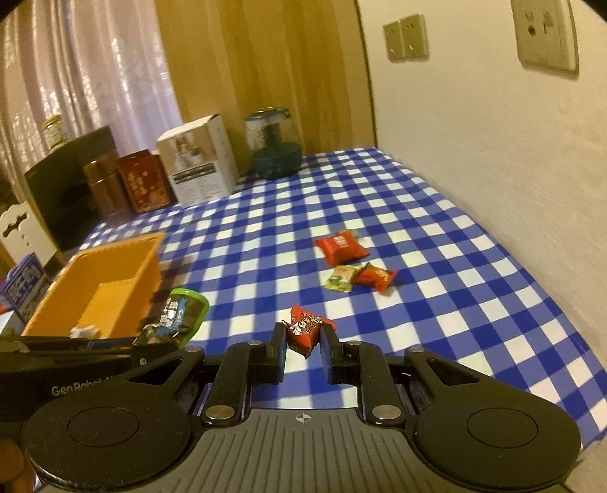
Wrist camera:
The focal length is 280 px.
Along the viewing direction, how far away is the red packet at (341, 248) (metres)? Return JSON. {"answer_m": 0.356}
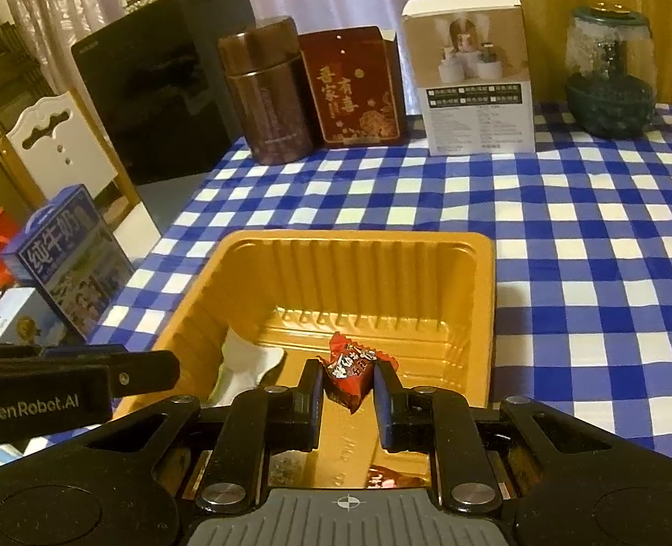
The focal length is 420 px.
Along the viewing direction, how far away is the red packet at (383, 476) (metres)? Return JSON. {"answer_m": 0.239}
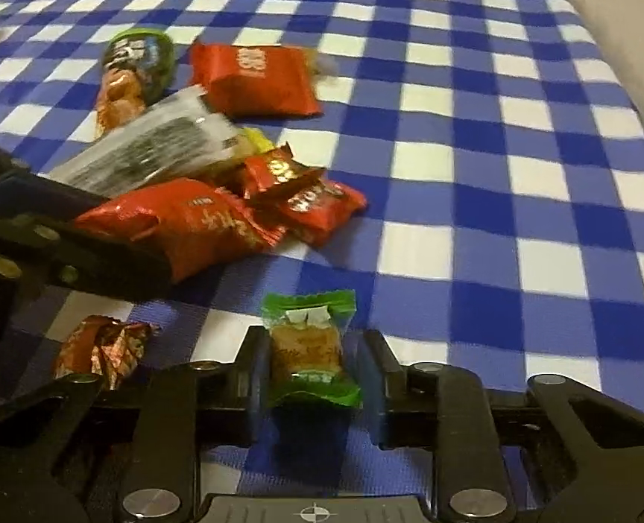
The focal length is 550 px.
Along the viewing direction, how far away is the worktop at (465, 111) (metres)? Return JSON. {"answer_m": 0.284}
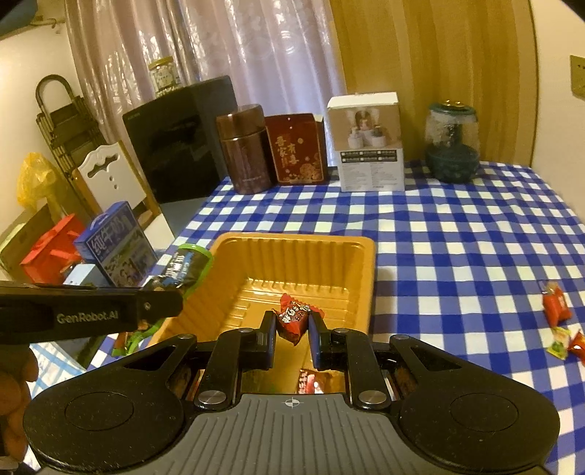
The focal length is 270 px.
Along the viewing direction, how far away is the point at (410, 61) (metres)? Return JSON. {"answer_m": 0.448}
